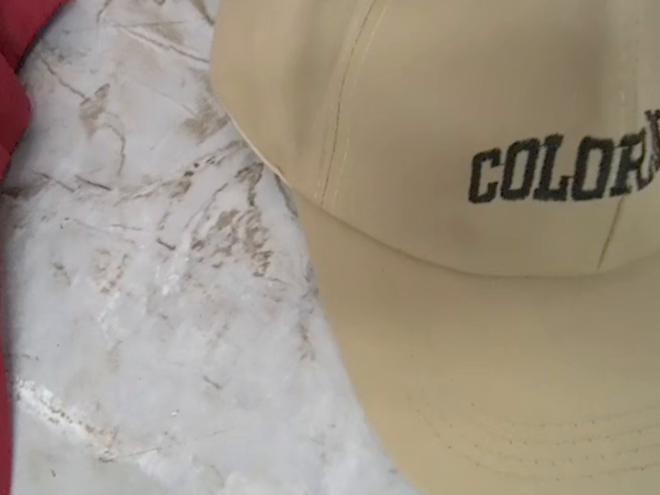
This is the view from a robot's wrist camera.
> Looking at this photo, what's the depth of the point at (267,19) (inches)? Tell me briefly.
The point at (267,19) lies at roughly 8.2in from the camera.
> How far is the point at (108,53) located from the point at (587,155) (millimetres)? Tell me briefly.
A string stretched from the point at (108,53) to the point at (587,155) would measure 199mm.
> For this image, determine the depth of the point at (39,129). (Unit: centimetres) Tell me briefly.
The point at (39,129) lies at roughly 25.8cm from the camera.
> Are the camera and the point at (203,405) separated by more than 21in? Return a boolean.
false
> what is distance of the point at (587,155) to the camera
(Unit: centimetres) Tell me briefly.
From where the picture was taken, the point at (587,155) is about 17.0cm away.
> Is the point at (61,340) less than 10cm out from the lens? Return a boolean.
false
